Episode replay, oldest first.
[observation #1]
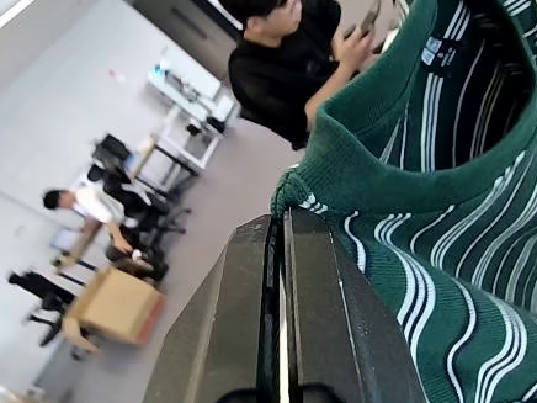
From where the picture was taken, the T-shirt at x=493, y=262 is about 6.6 in away.
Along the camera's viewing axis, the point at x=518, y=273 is 7.0 in out.
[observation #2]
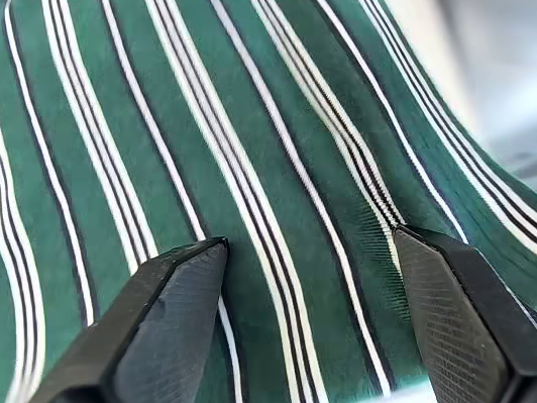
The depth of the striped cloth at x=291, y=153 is 4.3 in.
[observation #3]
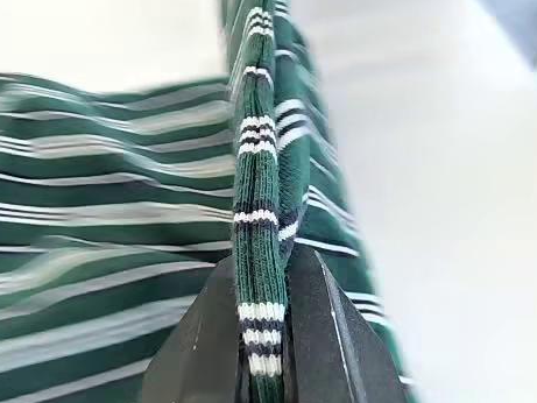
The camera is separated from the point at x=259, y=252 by 2.6 in.
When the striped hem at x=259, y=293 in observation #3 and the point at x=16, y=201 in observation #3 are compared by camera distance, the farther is the point at x=16, y=201 in observation #3.
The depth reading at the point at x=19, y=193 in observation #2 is 5.0 in.
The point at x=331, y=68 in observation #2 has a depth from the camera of 4.4 in.
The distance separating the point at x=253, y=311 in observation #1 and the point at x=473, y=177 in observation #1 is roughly 4.2 in.
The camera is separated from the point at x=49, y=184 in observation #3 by 7.5 in.
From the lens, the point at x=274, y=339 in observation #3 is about 2.3 in away.
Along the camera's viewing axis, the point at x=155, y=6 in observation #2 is 5.2 in out.
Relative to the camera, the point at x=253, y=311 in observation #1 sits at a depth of 2.5 in.
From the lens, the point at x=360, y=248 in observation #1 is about 4.2 in away.
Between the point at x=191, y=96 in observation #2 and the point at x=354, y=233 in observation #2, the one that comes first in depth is the point at x=354, y=233 in observation #2.
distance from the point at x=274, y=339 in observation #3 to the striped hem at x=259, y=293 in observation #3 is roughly 0.3 in
